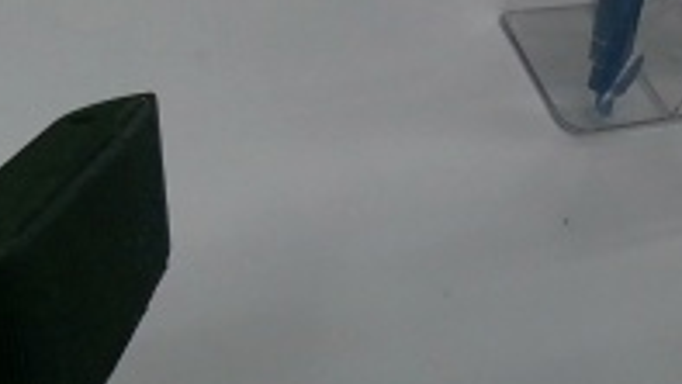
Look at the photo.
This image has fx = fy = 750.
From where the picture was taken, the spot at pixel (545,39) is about 26.4 centimeters away.
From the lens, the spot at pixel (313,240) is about 20.6 centimeters away.
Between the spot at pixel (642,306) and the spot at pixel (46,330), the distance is 17.8 centimeters.
